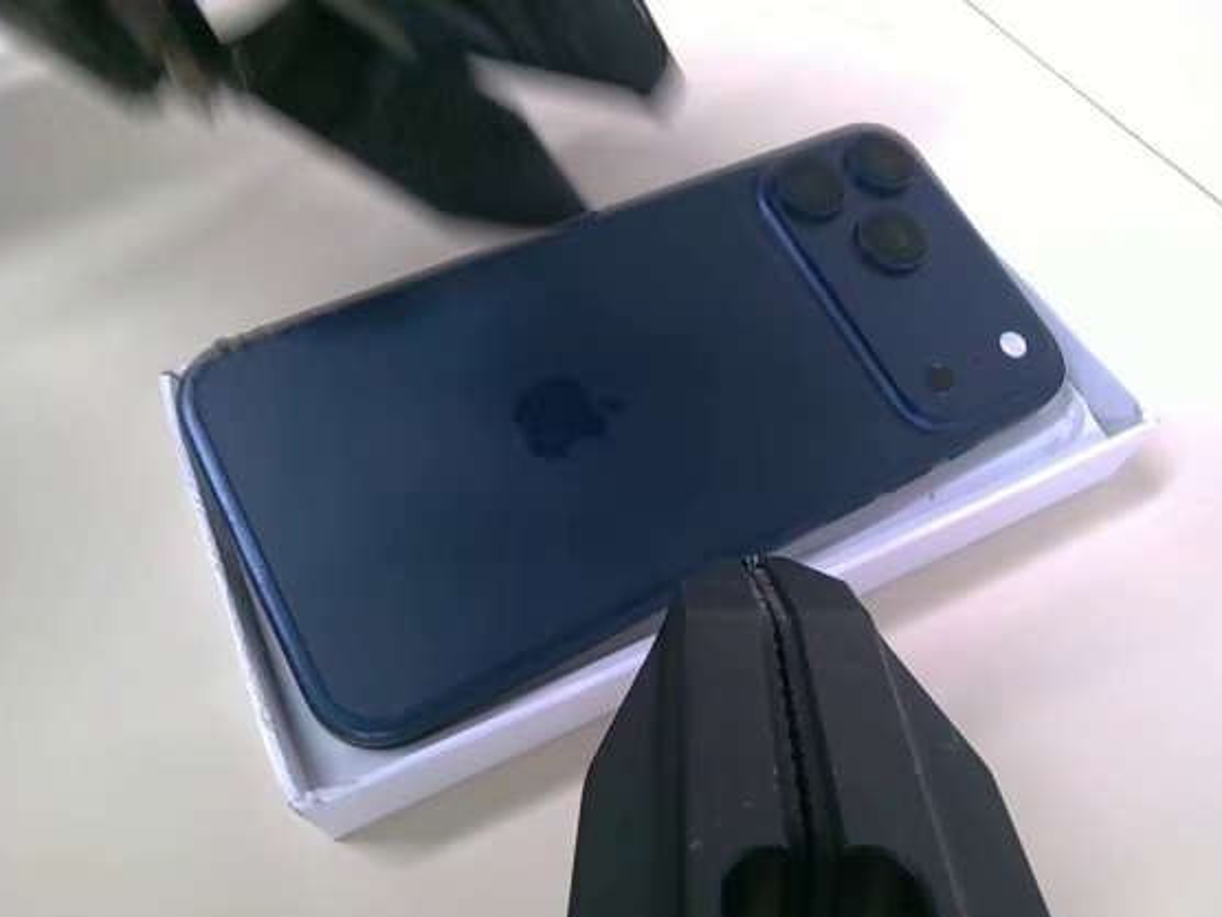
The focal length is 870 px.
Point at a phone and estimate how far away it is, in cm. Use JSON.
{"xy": [765, 297], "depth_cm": 17.5}
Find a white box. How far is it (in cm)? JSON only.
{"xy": [341, 786], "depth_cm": 13.6}
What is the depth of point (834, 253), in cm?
18.2
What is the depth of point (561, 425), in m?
0.16
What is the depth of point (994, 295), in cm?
18.2
